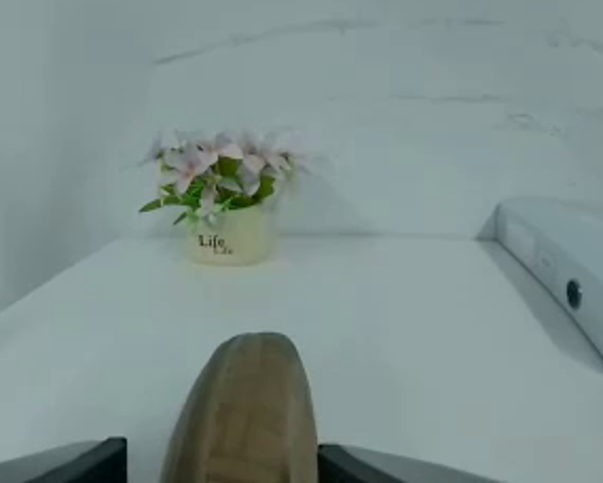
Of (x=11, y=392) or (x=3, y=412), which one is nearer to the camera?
(x=3, y=412)

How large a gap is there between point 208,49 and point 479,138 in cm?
40.6

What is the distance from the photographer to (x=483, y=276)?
378mm

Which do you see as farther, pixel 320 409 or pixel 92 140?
pixel 92 140

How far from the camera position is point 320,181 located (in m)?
0.496

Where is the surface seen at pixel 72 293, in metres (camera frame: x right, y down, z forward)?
(-0.304, 0.063, 0.354)

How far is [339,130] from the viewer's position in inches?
18.45

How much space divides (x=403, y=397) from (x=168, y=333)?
210 millimetres

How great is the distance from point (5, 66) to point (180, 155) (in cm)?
54.9

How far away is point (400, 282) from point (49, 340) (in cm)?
39.1

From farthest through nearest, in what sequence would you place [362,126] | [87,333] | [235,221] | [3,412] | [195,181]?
[362,126] → [235,221] → [195,181] → [87,333] → [3,412]

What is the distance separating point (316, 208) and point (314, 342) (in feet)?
0.916

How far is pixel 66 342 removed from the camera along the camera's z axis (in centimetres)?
25.4

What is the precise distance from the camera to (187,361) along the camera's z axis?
0.780ft

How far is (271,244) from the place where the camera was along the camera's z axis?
46.0 cm

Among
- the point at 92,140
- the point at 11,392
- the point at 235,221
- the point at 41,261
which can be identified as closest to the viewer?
the point at 11,392

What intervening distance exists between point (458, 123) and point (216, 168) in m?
0.337

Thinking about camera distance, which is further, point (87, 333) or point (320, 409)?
point (87, 333)

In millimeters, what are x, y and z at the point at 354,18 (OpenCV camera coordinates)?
(83, -304, 414)

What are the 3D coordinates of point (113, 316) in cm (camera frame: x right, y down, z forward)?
(-20.3, 7.9, 30.1)

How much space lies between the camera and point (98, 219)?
563 mm

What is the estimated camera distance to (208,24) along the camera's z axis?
431 mm

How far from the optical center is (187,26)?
434 millimetres
